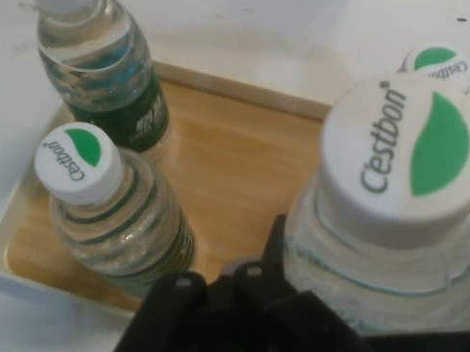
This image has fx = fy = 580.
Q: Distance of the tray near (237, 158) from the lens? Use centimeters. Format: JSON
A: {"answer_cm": 44.9}
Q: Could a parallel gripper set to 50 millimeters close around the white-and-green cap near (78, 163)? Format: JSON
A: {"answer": true}
